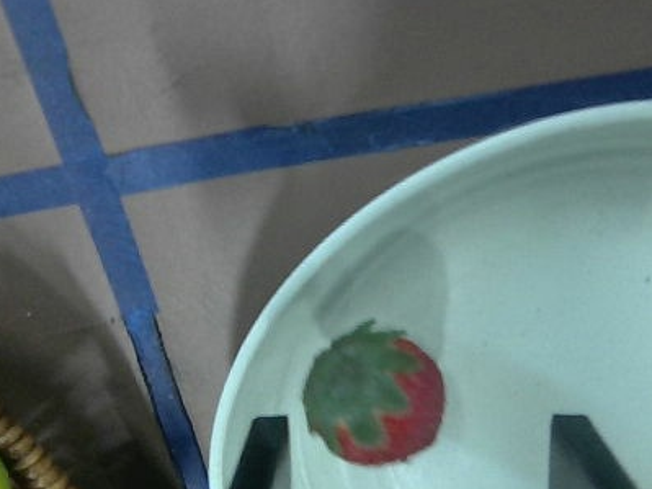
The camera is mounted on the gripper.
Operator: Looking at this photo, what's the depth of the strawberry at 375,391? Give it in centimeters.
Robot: 16.8 cm.
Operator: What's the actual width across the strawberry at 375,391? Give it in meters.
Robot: 0.031 m.
